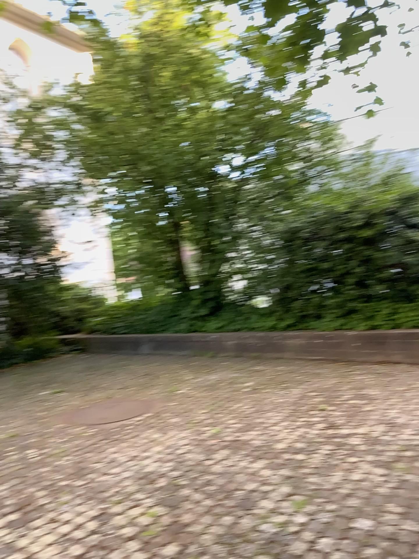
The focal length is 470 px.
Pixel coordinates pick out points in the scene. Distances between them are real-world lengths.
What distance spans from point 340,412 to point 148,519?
1951mm

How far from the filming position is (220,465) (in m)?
3.02

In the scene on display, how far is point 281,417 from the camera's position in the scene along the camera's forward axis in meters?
3.83

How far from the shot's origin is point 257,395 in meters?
4.52

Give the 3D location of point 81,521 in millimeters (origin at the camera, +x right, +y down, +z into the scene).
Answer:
(-680, 1322, 2480)

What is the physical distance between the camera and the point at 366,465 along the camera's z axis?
284 cm

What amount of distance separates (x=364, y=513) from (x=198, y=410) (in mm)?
2079

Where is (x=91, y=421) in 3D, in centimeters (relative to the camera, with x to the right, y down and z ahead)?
(-104, 132, 416)

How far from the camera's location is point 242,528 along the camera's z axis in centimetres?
229

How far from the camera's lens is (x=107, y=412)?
4395 mm

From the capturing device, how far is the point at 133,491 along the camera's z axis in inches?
109

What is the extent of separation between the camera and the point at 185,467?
9.96ft

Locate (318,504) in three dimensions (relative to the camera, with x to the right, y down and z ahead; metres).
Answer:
(0.58, 1.21, 2.44)

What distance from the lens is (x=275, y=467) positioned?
2.91 meters
